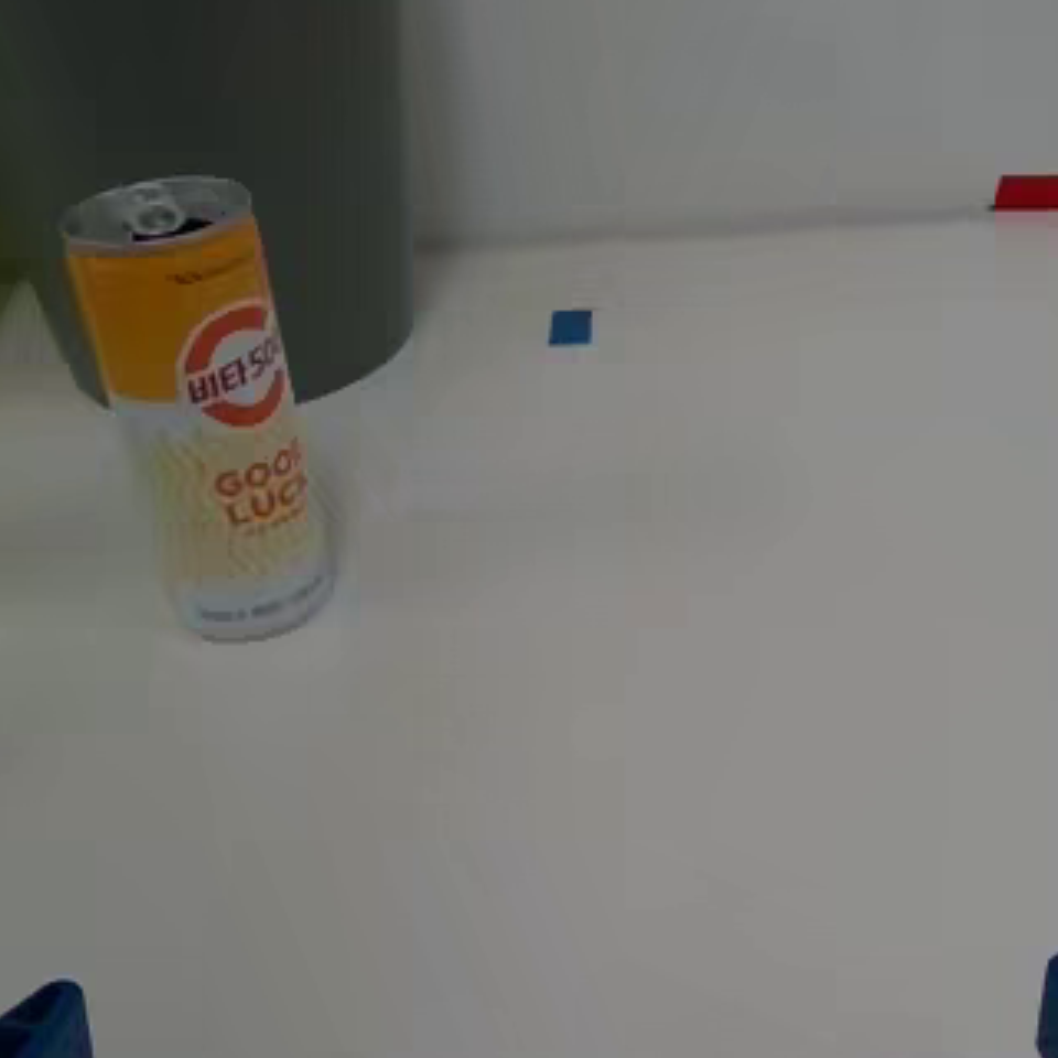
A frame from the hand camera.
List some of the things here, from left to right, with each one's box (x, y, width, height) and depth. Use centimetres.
- orange and white can: [63, 175, 271, 466], 34.2 cm
- blue tape square: [549, 307, 46, 40], 59.0 cm

